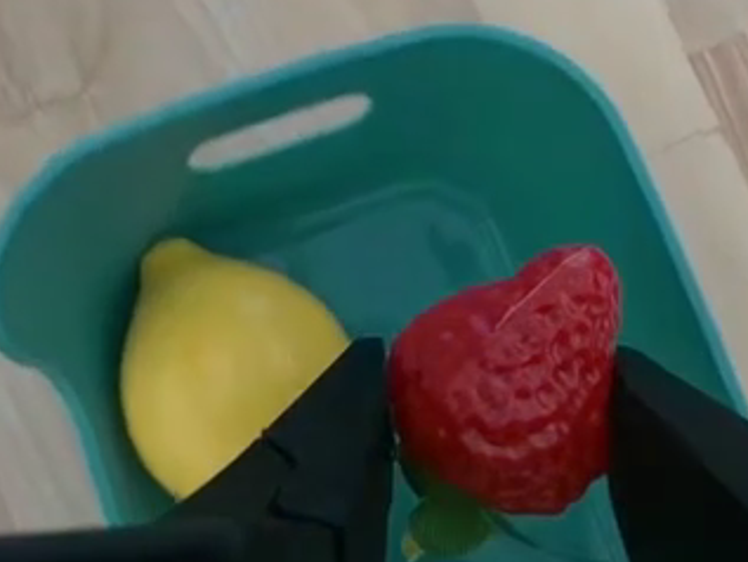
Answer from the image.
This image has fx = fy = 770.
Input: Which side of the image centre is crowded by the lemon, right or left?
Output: Left.
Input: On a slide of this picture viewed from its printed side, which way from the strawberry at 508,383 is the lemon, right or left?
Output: Left.
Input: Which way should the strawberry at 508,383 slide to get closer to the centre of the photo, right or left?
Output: Left.
